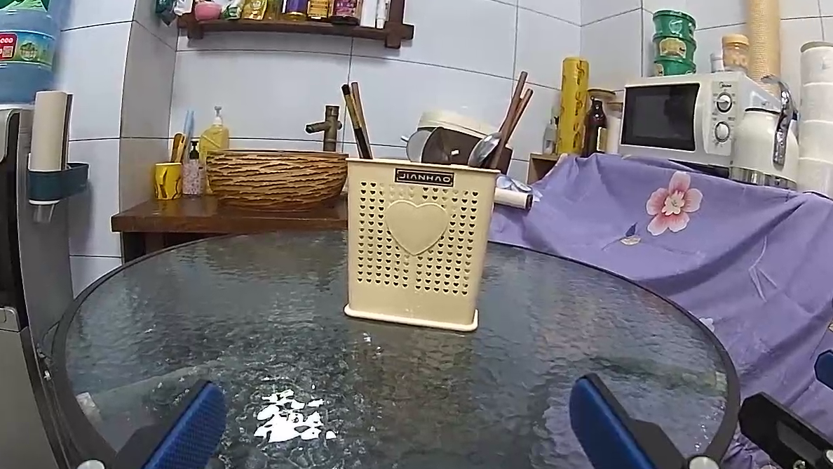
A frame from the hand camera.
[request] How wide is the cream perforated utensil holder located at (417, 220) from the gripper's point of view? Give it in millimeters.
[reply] About 131 millimeters
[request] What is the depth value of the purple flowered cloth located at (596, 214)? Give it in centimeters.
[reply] About 106.6 centimeters
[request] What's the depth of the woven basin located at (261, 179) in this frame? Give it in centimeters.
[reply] About 95.7 centimeters
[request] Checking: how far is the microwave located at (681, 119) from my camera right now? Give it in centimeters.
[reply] About 93.3 centimeters
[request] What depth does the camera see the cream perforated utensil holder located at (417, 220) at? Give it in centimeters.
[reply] About 39.8 centimeters
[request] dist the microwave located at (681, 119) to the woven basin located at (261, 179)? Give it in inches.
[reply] About 43.3 inches
